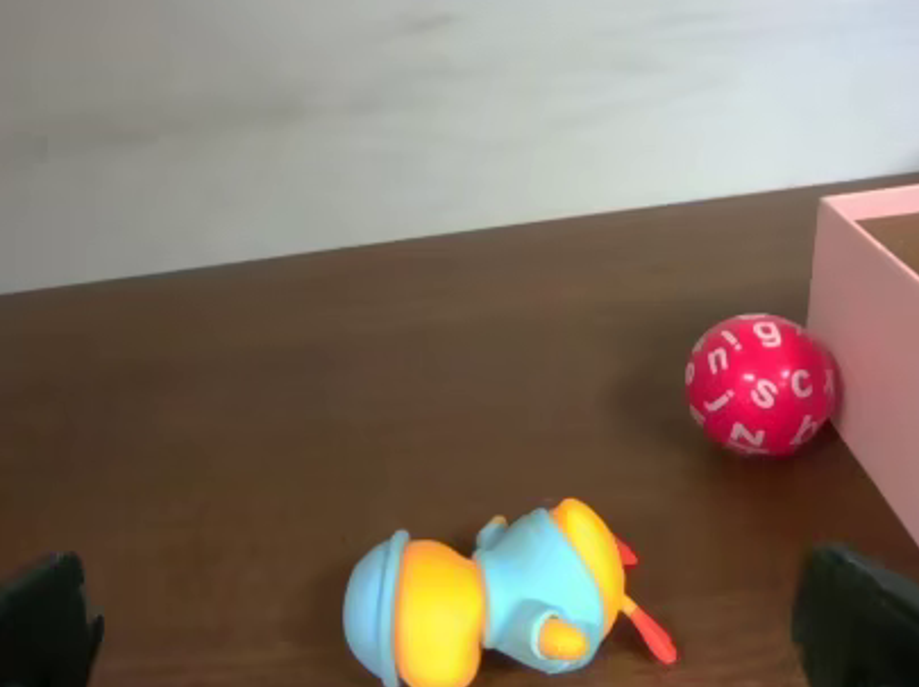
[request] Which way would a fan aimed from the duck toy at the red numbered ball push the air, left or right as seen by the camera?
A) right
B) left
[reply] A
[request] To carry the red numbered ball over to the duck toy, should the arm head toward the left side of the frame?
A) yes
B) no
[reply] A
[request] When a scanner sweeps this picture from top to bottom, does it reach the duck toy earlier than the red numbered ball?
A) yes
B) no
[reply] B
